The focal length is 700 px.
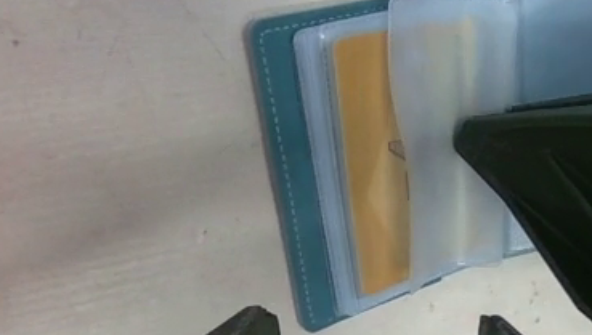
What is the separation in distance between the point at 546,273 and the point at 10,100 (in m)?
0.210

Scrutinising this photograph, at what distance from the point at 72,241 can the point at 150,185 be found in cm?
2.6

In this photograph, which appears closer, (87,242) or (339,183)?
(87,242)

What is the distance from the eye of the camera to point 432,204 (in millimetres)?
242

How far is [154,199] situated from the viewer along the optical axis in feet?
0.684

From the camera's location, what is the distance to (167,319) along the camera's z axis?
0.218 m

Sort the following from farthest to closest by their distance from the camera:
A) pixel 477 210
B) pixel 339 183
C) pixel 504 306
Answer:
pixel 504 306
pixel 477 210
pixel 339 183

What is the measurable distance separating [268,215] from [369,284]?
47 millimetres

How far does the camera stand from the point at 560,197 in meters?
0.203

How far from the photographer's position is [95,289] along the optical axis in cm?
20.7

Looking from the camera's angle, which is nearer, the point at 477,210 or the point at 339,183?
the point at 339,183

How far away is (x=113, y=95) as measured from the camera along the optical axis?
19.8 cm

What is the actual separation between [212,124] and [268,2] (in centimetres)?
3.9

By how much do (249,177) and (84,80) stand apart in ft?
0.177

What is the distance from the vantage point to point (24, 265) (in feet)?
0.650

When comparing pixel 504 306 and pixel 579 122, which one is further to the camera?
pixel 504 306

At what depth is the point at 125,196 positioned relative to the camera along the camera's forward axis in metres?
0.205

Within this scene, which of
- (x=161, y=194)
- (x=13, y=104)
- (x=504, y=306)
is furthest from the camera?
(x=504, y=306)

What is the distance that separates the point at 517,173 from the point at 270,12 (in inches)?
3.55

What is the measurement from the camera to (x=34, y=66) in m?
0.189

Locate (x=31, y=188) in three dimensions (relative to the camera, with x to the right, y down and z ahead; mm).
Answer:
(-69, 6, 194)

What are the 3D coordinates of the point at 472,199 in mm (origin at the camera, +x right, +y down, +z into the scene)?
(65, 12, 248)

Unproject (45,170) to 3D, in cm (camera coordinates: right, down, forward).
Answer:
(-6.5, 0.2, 19.5)
